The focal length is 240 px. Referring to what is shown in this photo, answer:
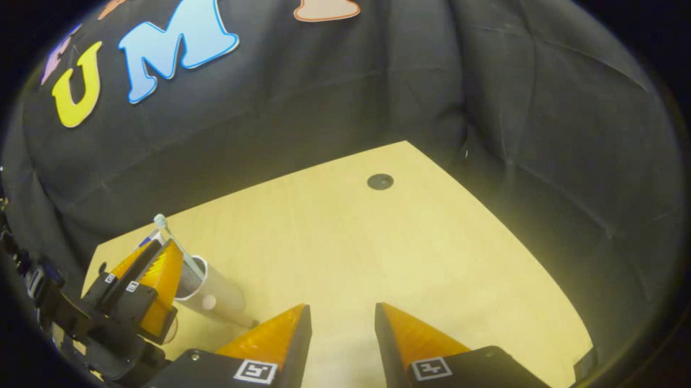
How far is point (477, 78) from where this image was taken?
1.314 feet

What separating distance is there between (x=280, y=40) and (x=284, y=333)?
1.797ft

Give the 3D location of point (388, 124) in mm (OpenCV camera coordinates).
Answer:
(112, -206, 570)

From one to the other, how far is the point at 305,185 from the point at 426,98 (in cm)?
39.5

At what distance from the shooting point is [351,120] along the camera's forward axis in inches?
21.13

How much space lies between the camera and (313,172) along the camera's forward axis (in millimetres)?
542

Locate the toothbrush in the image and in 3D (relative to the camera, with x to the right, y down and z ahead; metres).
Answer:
(160, 220), at (-0.231, 0.035, 0.218)

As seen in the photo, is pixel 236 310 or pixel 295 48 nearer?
pixel 236 310

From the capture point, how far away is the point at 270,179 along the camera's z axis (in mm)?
562

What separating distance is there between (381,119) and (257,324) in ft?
1.837

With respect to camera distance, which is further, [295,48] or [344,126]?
[344,126]

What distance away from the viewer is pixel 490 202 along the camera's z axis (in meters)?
0.498

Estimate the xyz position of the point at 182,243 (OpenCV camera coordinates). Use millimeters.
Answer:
(-359, 118, 406)

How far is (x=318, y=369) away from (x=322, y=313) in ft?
0.289

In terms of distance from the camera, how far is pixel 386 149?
57.4cm

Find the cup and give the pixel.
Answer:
(216, 292)

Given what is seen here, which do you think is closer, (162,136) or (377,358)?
(377,358)

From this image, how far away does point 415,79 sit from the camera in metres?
0.493

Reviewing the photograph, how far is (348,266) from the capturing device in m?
0.318
